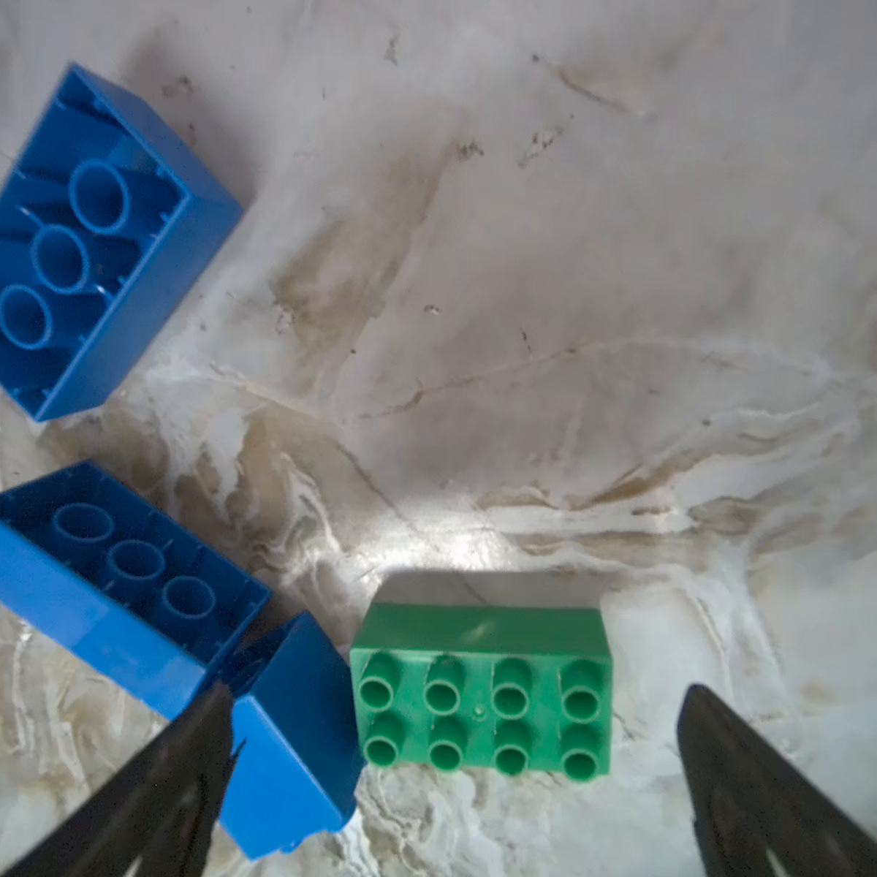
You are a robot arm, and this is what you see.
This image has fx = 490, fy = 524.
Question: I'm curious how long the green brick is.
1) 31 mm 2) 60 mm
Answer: 2)

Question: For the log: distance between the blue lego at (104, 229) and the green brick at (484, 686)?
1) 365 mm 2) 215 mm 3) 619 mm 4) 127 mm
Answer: 4)

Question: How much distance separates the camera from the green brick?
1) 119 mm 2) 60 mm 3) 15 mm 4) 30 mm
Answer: 1)

